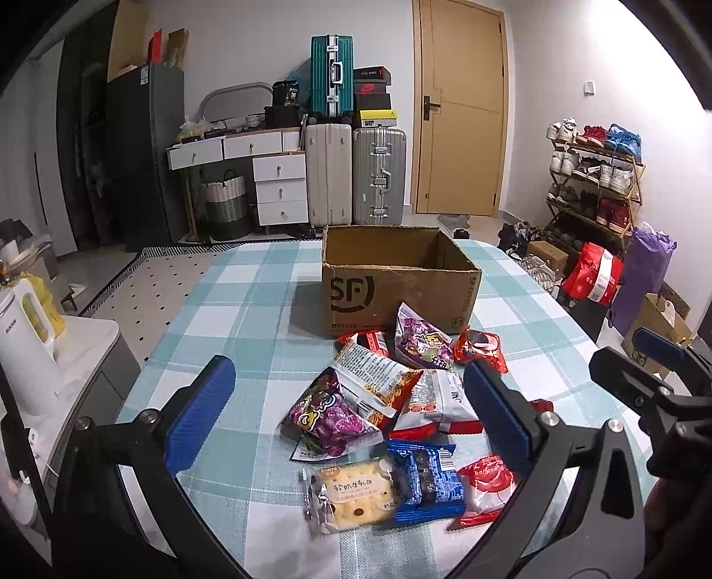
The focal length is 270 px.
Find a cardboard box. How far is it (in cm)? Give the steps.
Position in the image: (401, 285)
Edges: (321, 280), (481, 278)
Size in the image = sqrt((481 - 321)^2 + (280 - 278)^2) = 160 px
Physical size: about 20.5 cm
Depth = focal length * physical size / size in the image = 270 * 20.5 / 160 = 34.6 cm
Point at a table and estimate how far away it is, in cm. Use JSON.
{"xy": [249, 312], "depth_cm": 43.3}
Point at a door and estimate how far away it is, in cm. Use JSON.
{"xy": [461, 112], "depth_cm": 197.7}
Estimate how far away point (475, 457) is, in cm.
22.0
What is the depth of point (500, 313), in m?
0.433
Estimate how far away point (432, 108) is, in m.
1.950
